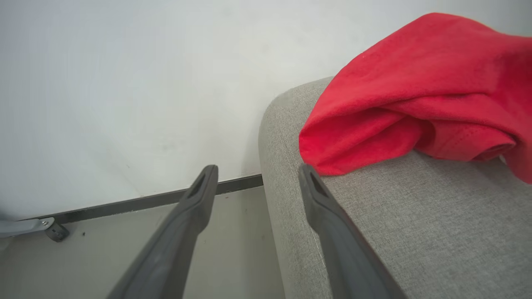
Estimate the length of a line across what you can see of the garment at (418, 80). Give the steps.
Physical size ≈ 11.4 cm
Opposite edges: (416, 149), (421, 16)
Size in the image = sqrt((421 - 416)^2 + (149 - 16)^2) = 133 px
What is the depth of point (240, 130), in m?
0.514
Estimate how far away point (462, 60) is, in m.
0.123
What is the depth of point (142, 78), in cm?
40.9
